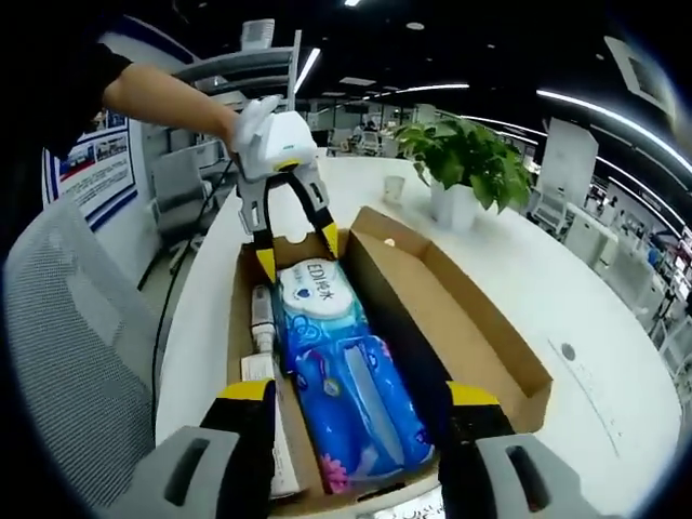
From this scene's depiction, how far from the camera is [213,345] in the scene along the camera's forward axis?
242 mm

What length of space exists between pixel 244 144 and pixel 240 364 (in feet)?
0.628

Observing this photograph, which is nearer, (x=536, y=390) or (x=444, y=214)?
(x=536, y=390)

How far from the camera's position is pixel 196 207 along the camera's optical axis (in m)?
1.529

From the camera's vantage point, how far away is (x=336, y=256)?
296 millimetres

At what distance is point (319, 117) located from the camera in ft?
17.446

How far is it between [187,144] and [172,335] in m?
2.798

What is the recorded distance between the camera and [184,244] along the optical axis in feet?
5.308

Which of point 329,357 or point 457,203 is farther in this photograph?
point 457,203

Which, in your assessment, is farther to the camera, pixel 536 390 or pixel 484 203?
pixel 484 203

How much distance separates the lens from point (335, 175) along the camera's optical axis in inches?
37.51

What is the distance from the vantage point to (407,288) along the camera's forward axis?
25.0 centimetres

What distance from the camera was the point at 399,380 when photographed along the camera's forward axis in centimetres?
18.8

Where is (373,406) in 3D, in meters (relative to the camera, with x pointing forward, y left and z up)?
(0.160, -0.013, -0.102)

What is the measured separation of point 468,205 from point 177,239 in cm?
221.2

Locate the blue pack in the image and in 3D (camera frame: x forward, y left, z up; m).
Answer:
(351, 395), at (0.162, 0.004, -0.092)

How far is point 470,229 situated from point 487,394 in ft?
1.999

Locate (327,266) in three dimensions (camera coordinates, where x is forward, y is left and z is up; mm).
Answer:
(295, 39, 14)
